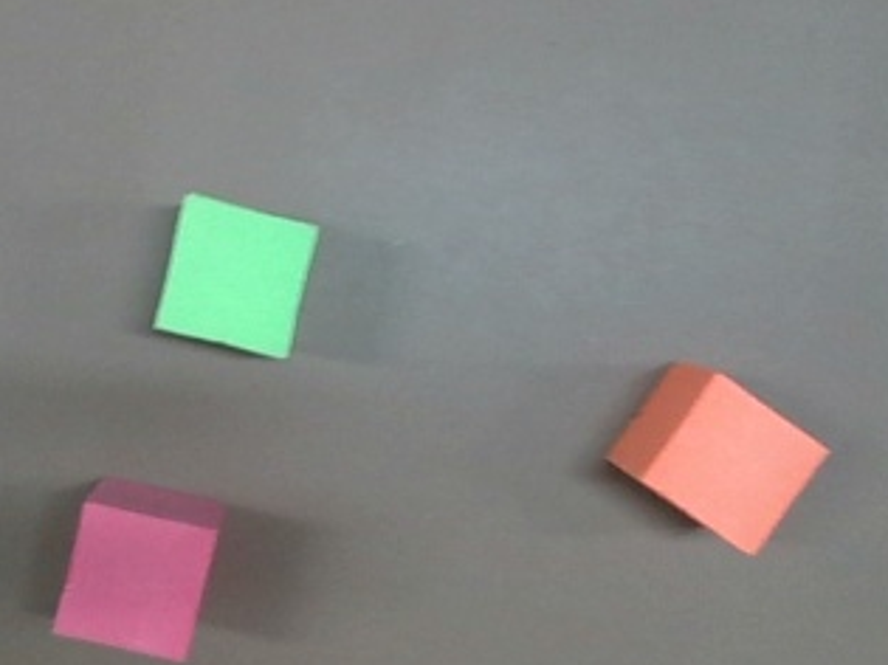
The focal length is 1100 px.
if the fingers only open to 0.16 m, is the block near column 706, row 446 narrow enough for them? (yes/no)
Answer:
yes
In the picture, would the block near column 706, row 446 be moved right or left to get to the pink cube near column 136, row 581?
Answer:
left
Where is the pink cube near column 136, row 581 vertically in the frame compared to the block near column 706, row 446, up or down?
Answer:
down
